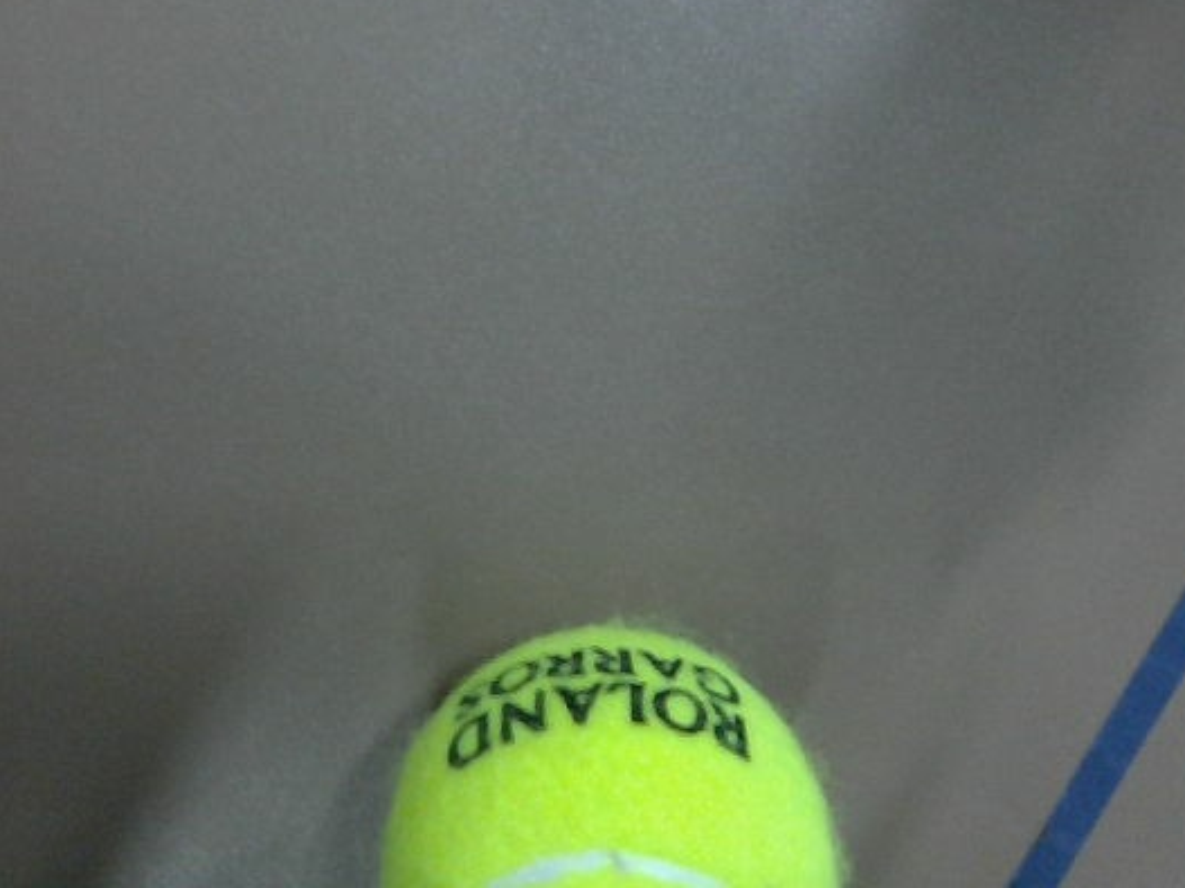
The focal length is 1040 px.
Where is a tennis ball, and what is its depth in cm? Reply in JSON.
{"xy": [608, 754], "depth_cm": 14.2}
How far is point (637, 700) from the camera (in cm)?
14.9
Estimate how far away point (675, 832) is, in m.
0.136
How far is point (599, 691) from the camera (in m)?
0.150
